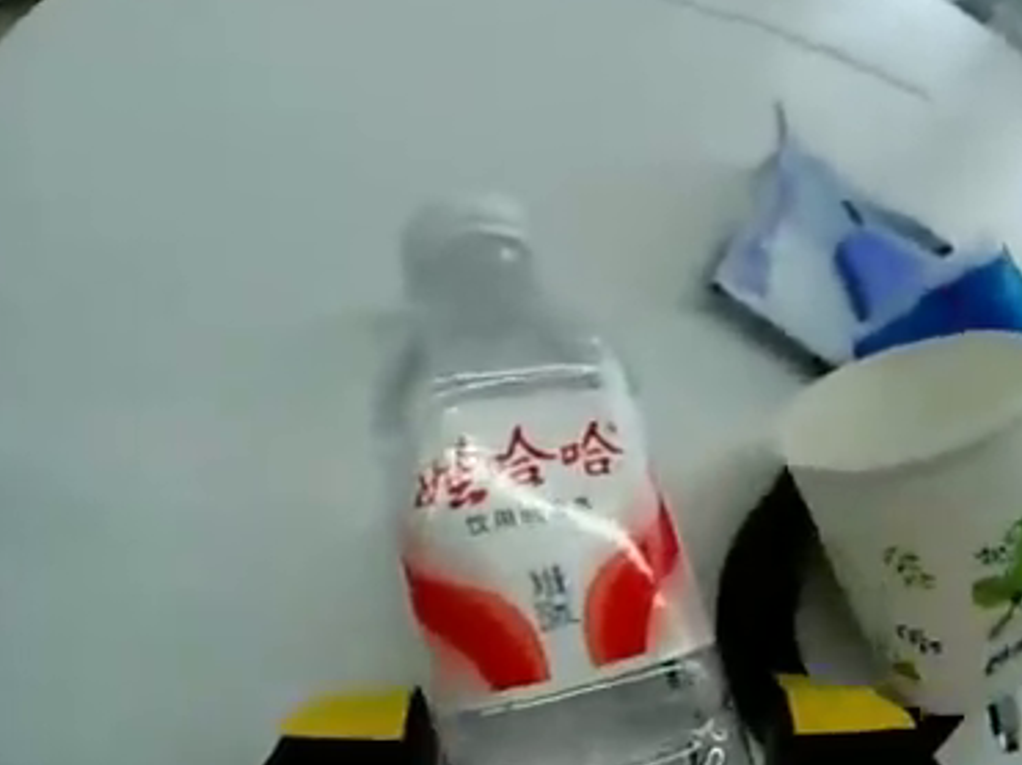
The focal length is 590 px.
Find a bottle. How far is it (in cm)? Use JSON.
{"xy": [588, 736], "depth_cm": 8.5}
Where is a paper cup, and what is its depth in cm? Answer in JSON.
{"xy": [960, 474], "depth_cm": 8.7}
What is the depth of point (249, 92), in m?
0.19
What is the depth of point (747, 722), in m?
0.13
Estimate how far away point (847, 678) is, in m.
0.15
